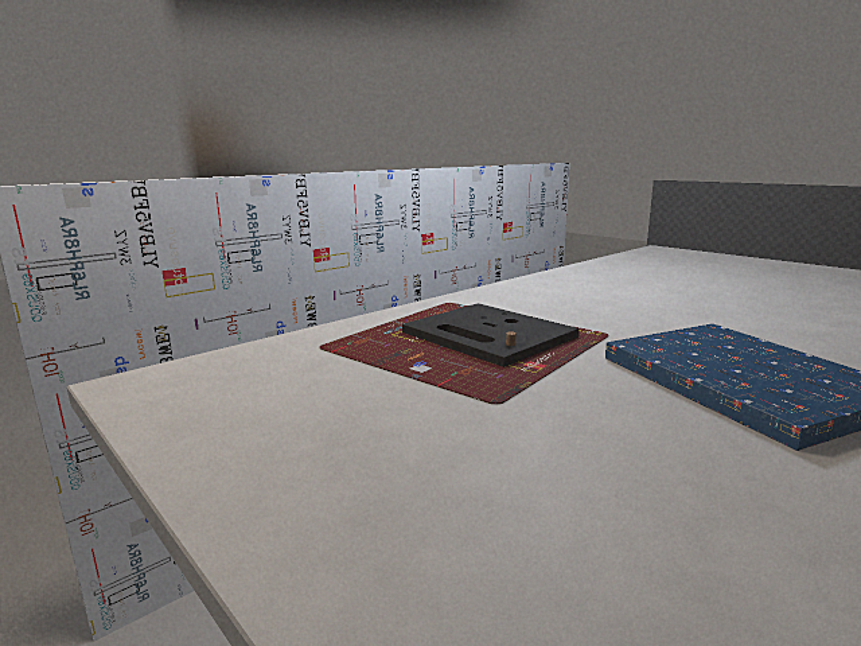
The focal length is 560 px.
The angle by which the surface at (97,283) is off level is 90°.
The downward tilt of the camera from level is 17°.
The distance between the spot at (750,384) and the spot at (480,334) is 326 mm.
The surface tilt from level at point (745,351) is 0°.
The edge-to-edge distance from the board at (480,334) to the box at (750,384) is 68 mm.
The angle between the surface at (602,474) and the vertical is 90°.
